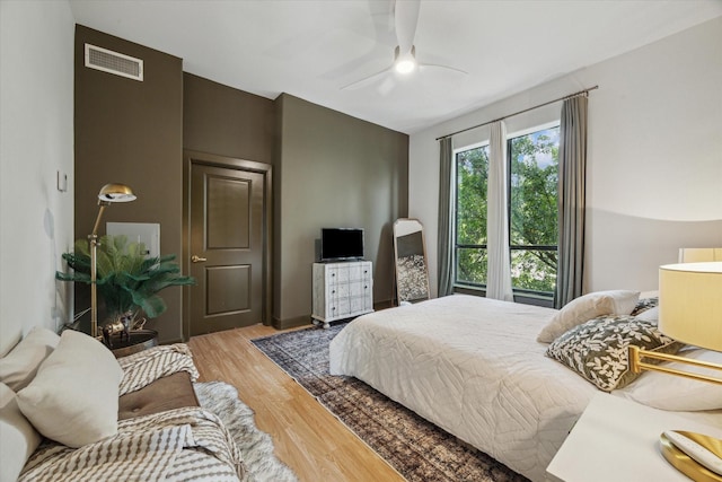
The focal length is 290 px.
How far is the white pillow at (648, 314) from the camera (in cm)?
157.6
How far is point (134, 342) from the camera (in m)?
2.045
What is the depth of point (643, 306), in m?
1.859
